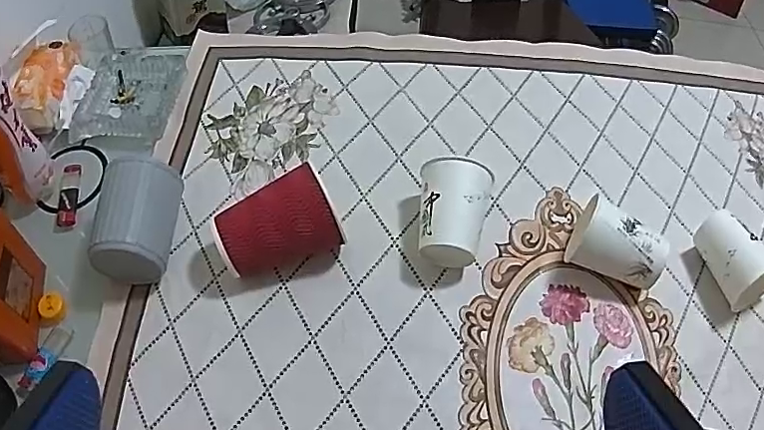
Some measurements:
Question: Suppose a fan blew on the grey cup at (136, 215) from the side that faces the centre of the picture. Which way would it get pushed, right or left?
Answer: left

Question: Moving the center of a region of interest from the grey cup at (136, 215) over to the white cup at (452, 209), is the horizontal move to the right or left?
Answer: right

Question: Suppose the white cup at (452, 209) stays put and the red cup at (277, 219) gets nudged toward it. Seen from the camera, does the red cup at (277, 219) slide right or left?
Answer: right

